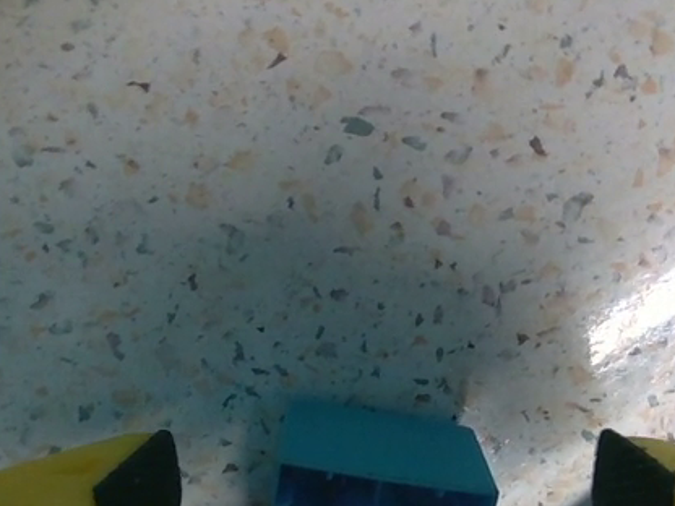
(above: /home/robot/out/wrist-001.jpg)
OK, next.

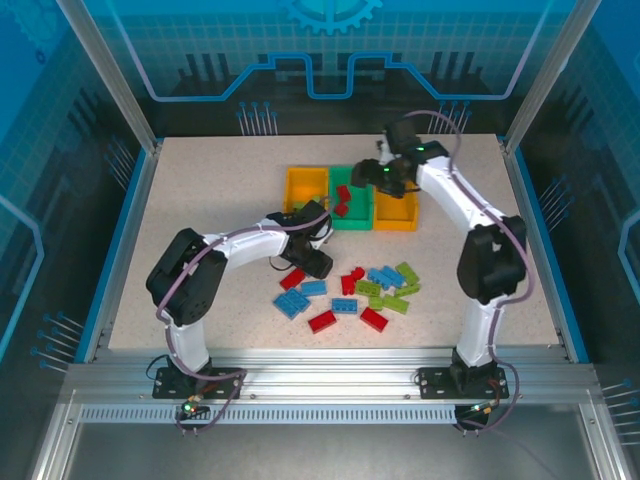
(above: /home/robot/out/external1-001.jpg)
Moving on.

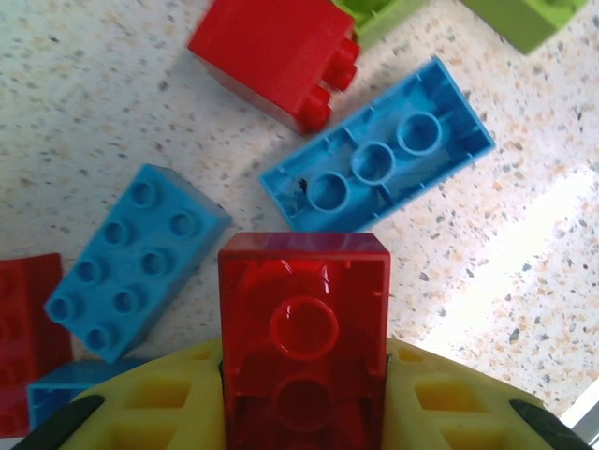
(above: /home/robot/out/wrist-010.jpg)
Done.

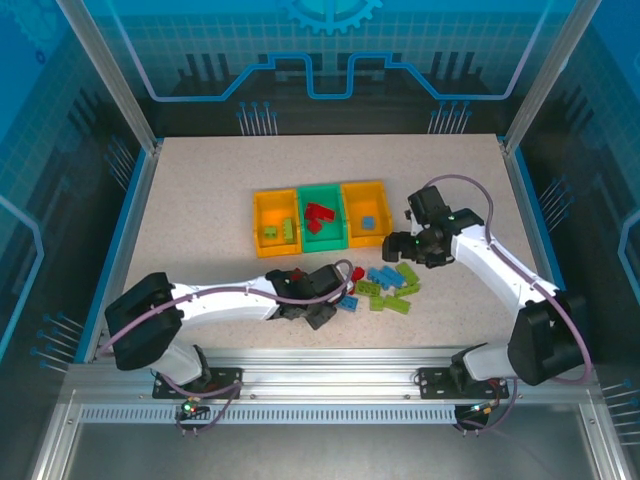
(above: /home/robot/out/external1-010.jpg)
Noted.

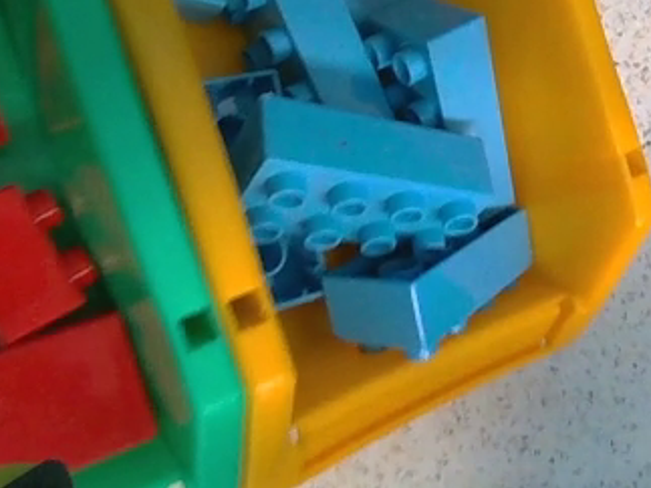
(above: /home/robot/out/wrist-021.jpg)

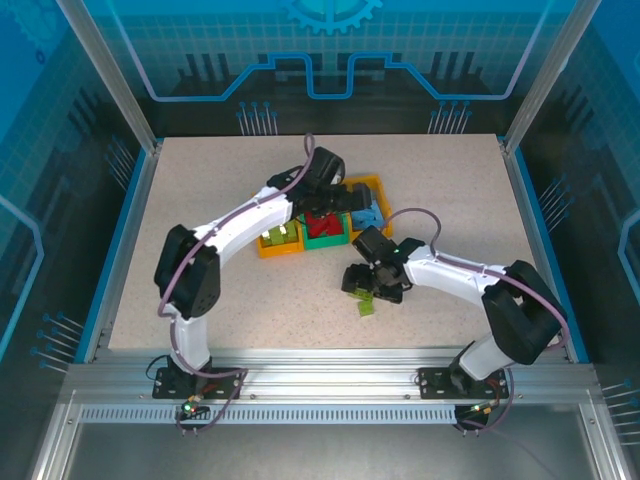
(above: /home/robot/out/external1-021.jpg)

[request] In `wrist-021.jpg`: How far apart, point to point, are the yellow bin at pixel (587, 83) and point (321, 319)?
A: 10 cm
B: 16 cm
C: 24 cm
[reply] A
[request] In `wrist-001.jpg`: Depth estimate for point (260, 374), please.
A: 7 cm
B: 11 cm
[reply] B
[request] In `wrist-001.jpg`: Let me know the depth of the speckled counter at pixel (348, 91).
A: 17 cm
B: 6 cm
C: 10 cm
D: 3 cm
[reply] C
